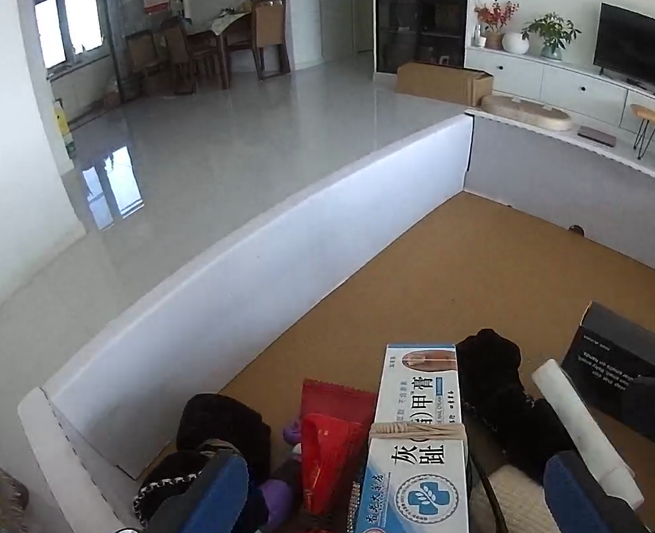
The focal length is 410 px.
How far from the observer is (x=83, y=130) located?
3.578 metres

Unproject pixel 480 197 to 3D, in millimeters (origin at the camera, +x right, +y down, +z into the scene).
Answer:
(179, -88, 461)

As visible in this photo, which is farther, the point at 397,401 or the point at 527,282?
the point at 527,282

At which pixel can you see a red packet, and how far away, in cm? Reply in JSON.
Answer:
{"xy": [320, 481], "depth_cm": 18.0}

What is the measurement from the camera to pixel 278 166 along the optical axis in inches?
78.50

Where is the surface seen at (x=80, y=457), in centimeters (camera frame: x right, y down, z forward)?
(-11.4, 7.6, 14.2)

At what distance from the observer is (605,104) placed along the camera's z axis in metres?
2.114

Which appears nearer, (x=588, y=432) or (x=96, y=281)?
(x=588, y=432)

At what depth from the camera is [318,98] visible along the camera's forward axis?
2.941m

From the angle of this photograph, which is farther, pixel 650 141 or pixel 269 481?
pixel 650 141

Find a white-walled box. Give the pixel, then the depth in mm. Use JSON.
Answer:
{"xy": [297, 256], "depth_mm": 295}

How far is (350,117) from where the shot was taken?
250.3 centimetres

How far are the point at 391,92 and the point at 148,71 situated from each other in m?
2.986

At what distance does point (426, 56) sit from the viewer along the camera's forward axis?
9.573ft

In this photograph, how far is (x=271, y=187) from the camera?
1811 millimetres

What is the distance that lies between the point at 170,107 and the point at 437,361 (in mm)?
3994

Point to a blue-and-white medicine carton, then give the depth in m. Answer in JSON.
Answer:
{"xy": [419, 461], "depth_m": 0.151}

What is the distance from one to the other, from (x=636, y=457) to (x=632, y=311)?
157 millimetres

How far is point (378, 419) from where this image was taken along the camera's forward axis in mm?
180

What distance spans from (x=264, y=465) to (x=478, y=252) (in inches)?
10.88
